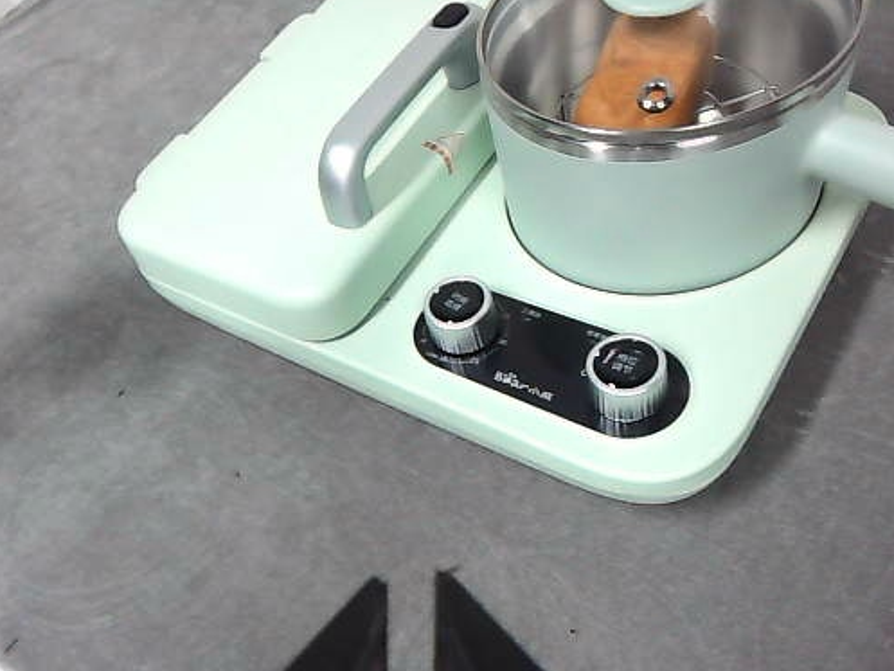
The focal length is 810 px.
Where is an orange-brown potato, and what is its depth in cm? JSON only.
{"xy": [643, 67], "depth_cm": 34.8}
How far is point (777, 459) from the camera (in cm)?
38.0
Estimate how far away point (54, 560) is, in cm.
44.6
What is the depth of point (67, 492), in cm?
47.0
